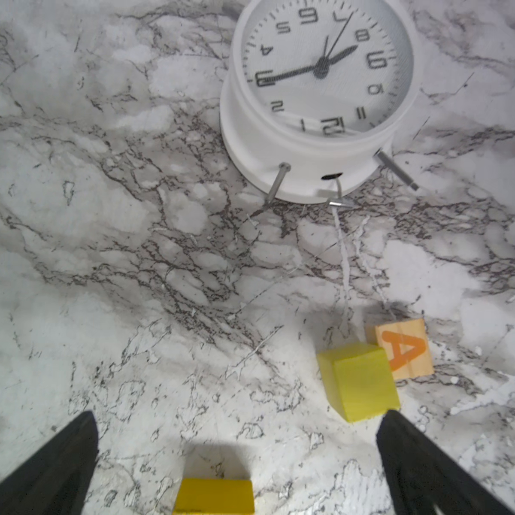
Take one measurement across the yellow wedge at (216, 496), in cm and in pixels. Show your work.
Real span ≈ 4.1 cm
Opposite edges: (177, 496), (253, 496)
Span in pixels = 253 − 177 = 76 px
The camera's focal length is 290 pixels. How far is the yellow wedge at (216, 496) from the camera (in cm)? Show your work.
Distance from the camera = focal length × real span / span in pixels = 290 × 4.1 / 76 = 15.6 cm
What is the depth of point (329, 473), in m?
0.172
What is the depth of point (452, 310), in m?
0.186
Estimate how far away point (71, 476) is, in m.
0.082
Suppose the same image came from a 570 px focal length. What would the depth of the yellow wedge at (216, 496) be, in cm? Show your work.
Distance from the camera = focal length × real span / span in pixels = 570 × 4.1 / 76 = 30.8 cm
